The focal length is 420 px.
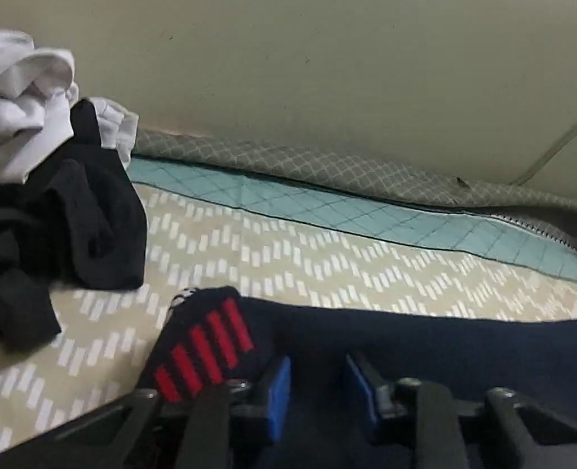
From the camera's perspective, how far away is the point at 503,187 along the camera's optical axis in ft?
1.450

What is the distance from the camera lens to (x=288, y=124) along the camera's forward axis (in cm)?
41.6

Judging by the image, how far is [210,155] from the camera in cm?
36.4

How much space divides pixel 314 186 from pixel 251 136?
0.086 m

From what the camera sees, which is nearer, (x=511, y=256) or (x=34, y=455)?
(x=34, y=455)

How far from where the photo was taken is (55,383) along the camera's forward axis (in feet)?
0.525

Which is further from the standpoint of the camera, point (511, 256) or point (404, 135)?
point (404, 135)

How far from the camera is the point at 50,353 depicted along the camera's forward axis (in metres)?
0.171

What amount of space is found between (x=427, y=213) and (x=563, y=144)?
0.829 feet

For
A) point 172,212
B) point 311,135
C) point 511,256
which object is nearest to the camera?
point 172,212

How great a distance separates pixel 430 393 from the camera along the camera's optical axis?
0.091 metres

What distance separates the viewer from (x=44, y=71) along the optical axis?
22.2cm

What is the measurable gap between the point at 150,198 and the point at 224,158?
9.3cm

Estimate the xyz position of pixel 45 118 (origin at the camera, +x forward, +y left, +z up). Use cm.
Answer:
(23.2, 15.7, 7.7)

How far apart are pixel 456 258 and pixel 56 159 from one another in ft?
1.020

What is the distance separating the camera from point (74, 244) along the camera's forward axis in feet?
0.660

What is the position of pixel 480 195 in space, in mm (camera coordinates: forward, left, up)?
(428, -210, 45)

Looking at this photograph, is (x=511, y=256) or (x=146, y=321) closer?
(x=146, y=321)

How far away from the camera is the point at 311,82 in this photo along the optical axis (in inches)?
15.61

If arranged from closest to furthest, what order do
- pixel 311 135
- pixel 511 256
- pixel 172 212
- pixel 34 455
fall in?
pixel 34 455, pixel 172 212, pixel 511 256, pixel 311 135

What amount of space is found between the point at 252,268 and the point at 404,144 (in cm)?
26.7

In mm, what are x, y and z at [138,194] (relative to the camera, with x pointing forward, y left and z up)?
(294, 110, 30)

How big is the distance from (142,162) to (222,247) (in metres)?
0.138
